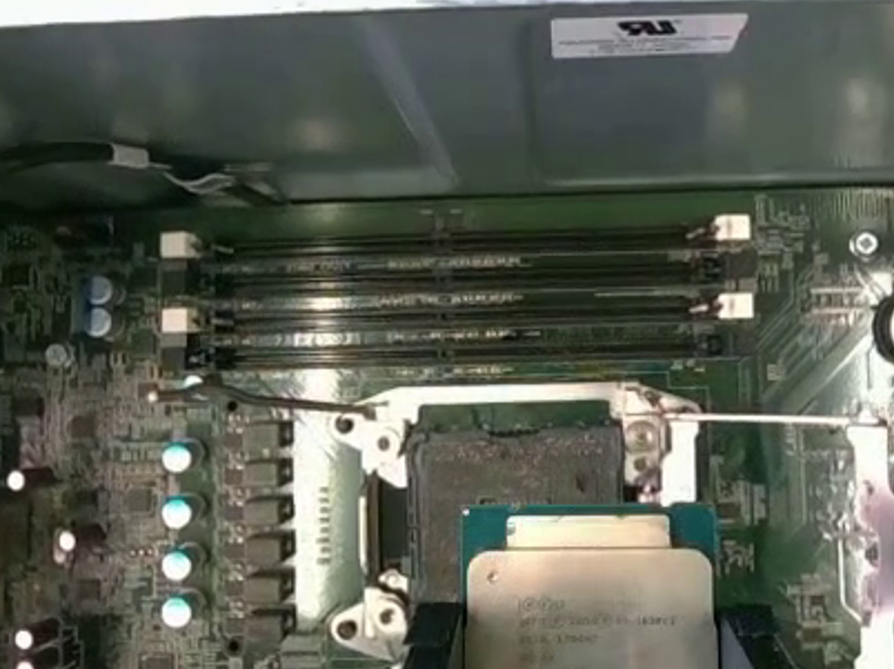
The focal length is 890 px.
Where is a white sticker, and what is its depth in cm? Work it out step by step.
Location: (697, 34)
Edge pixels: (552, 39), (738, 33)
Size in pixels = √((738 − 552)² + (39 − 33)²) = 186 px
Physical size ≈ 3.0 cm
Depth = focal length × physical size ÷ size in pixels = 890 × 3.0 ÷ 186 = 14.4 cm
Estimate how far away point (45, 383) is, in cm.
24.8
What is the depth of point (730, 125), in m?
0.194
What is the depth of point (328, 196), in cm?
24.9
